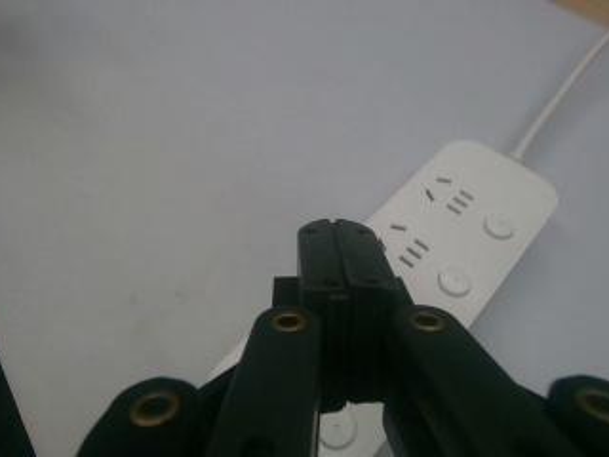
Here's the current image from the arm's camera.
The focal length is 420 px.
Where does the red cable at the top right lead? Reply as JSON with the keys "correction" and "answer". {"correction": "The cable is white, not red.", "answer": "It runs from the end of the power strip out of view at the right edge."}
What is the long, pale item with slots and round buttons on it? A power strip
Work out how far the strip at <446, 254> is from the point at <124, 252>. 17.3 cm
how much behind the strip at <446, 254> is the point at <61, 225> 4.0 cm
Next, the distance between the point at <482, 59> and the point at <451, 23>. 5.5 cm
How far away from the viewer does the point at <421, 250> sit? 20.1 cm
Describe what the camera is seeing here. A black gripper with brass-coloured rings at its joints reaches in from the bottom of the view, with its fingers together. Behind it, a white power strip with round buttons lies diagonally on a plain, pale grey surface. Its cord runs off toward the upper right.
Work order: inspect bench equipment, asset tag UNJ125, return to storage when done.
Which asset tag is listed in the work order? UNJ125
